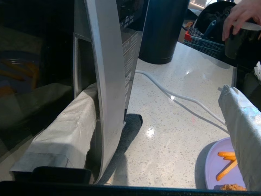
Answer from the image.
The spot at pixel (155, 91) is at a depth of 453 mm.
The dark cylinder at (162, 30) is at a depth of 473 mm.
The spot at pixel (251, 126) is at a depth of 82 mm.
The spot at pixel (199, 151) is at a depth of 344 mm.
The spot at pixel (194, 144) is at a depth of 354 mm.
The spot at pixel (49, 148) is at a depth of 75 mm.
